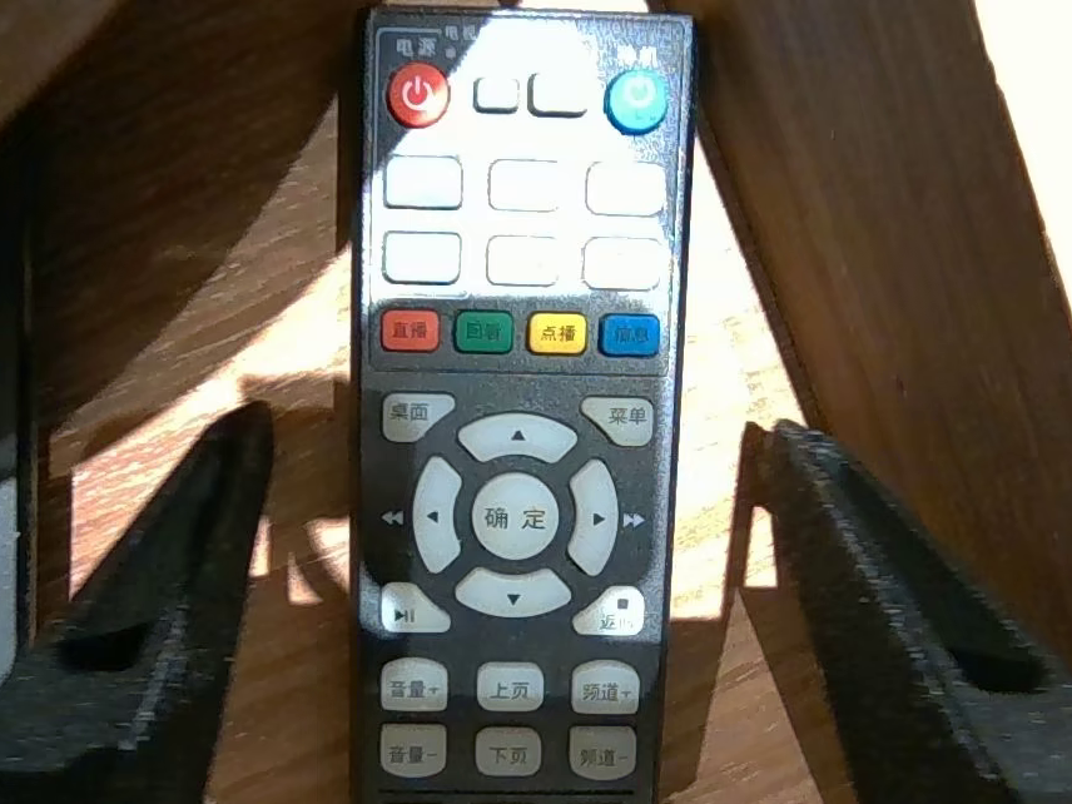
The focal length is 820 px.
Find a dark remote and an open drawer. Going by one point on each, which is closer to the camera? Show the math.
Dark remote: at (520, 501), depth ≈ 8.7 cm
Open drawer: at (282, 701), depth ≈ 14.2 cm
Compare the depths: 8.7 < 14.2
Closer: dark remote
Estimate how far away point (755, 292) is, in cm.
13.0
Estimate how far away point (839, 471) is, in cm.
9.1
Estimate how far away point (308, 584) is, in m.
0.139
